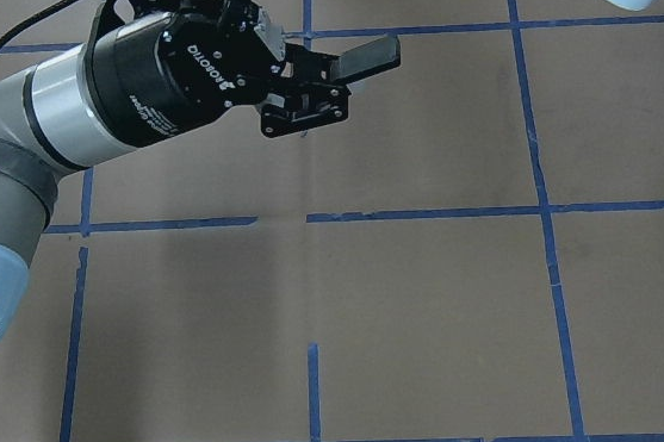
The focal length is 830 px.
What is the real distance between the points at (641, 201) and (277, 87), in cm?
52.5
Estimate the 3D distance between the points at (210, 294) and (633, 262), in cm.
43.1
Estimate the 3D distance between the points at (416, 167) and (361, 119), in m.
0.09
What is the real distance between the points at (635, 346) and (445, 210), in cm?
22.9
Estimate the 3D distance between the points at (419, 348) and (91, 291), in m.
0.34
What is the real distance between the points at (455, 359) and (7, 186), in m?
0.47
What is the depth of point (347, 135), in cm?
92.0
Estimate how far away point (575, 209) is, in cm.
87.1
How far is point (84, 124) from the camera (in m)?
0.51
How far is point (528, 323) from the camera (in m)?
0.82
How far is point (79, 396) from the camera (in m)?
0.82
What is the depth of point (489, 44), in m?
0.96
